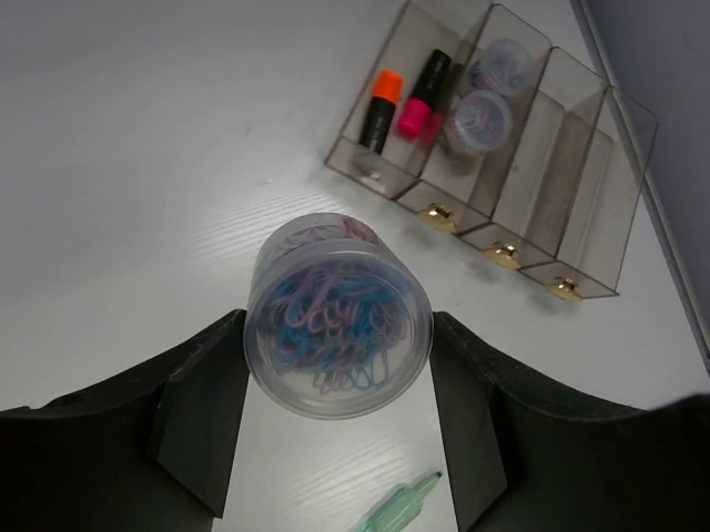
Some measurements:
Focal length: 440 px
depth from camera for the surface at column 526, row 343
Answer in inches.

The depth is 18.6 in.

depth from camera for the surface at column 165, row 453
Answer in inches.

Depth: 3.2 in.

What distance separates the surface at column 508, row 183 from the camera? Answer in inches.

19.3 in from the camera.

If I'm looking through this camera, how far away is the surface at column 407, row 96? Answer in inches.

Around 18.3 in.

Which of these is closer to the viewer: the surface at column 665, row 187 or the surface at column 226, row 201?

The surface at column 226, row 201, it seems.

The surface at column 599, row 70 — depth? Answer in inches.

I'd say 22.6 in.

